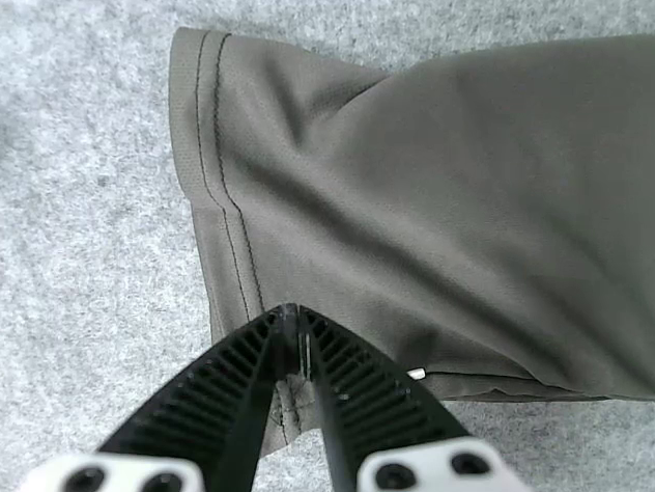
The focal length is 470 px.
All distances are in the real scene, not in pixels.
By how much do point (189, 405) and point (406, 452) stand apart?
1.60 inches

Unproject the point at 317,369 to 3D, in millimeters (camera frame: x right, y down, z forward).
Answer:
(-2, 26, 102)

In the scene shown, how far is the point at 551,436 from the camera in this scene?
0.742 feet

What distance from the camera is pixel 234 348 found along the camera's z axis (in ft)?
0.352

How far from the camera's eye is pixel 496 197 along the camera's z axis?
177 millimetres

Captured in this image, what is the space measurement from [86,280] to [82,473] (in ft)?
0.487

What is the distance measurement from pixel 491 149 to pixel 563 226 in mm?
41

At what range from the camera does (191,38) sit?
164 millimetres

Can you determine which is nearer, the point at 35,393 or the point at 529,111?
the point at 529,111

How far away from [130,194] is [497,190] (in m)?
0.143

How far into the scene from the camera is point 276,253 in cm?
19.5

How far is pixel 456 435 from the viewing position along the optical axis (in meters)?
0.081

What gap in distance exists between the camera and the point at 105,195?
18.9 cm

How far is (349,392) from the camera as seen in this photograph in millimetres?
92

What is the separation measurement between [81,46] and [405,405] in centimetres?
16.9

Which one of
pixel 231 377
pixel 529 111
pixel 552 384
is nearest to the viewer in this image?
pixel 231 377

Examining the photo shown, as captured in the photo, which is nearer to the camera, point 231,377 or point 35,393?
point 231,377

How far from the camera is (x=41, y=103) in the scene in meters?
0.178

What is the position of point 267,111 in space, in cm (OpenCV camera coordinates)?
(-2.1, -4.8, 16.6)

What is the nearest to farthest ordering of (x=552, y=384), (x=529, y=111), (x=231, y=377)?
(x=231, y=377) → (x=529, y=111) → (x=552, y=384)

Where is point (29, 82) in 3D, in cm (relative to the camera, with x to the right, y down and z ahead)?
(-11.2, -6.2, 17.5)

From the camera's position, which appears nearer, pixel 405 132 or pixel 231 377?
pixel 231 377

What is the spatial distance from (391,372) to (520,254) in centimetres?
10.8
